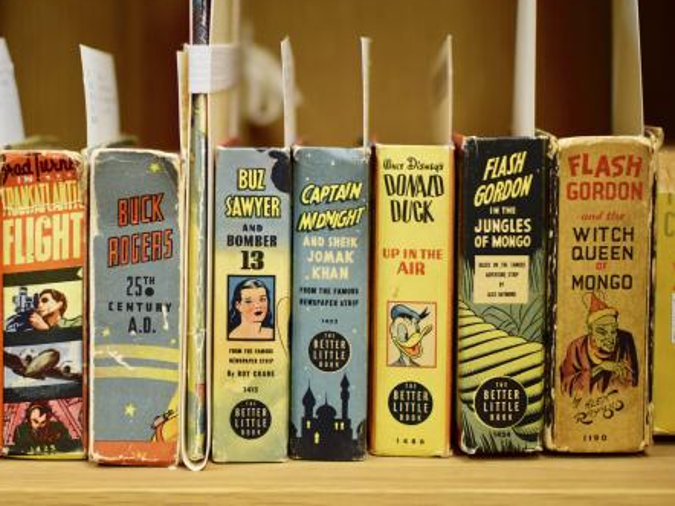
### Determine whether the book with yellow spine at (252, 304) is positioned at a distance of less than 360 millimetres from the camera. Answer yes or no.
no

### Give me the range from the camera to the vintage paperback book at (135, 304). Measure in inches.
21

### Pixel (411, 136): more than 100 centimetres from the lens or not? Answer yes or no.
no

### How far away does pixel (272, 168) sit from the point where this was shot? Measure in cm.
52

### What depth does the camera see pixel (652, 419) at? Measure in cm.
55

